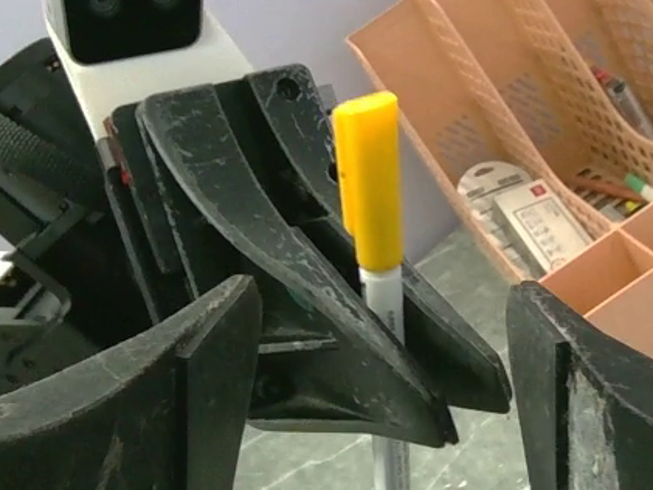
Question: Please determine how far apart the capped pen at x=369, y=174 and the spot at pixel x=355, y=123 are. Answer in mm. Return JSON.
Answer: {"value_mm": 12}

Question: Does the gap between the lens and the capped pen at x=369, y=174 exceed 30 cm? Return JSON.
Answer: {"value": false}

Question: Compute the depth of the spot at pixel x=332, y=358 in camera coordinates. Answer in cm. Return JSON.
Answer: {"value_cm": 17.5}

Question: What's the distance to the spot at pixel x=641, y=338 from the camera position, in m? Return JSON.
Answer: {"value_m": 0.451}

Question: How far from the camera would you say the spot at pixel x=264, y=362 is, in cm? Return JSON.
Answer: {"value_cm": 19.7}

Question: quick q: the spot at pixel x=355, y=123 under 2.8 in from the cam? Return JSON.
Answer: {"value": false}

